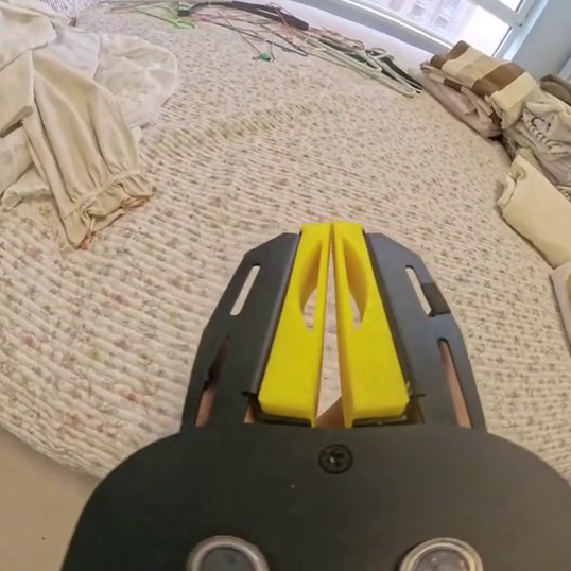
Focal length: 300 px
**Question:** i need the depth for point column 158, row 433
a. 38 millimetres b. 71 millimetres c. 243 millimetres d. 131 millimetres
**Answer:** c. 243 millimetres

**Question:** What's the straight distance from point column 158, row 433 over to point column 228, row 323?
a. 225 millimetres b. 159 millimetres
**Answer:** a. 225 millimetres

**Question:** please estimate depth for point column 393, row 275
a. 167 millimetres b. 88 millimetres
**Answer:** b. 88 millimetres

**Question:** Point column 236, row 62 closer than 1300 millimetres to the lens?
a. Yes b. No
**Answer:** a. Yes

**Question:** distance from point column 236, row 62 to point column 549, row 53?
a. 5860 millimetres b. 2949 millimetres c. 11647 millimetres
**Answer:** b. 2949 millimetres

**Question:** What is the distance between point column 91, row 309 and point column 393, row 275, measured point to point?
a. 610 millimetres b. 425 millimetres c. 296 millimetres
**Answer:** c. 296 millimetres

